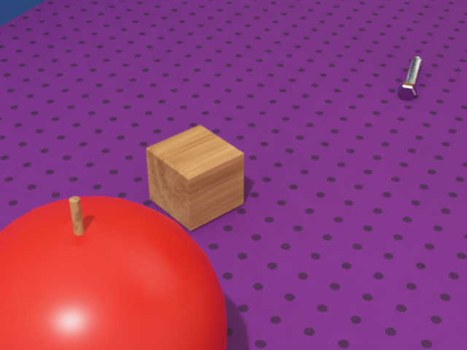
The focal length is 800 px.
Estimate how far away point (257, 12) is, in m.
0.464
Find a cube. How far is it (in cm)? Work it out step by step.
Position in the image: (195, 176)
Edge pixels: (176, 135), (217, 216)
Size in pixels = √((217 − 176)² + (216 − 135)²) = 91 px
Actual size ≈ 3.5 cm
Distance from the camera = focal length × actual size / size in pixels = 800 × 3.5 / 91 = 30.8 cm
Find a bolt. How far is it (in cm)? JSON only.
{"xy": [409, 83], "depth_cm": 37.9}
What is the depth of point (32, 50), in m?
0.423
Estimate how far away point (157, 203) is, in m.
0.312
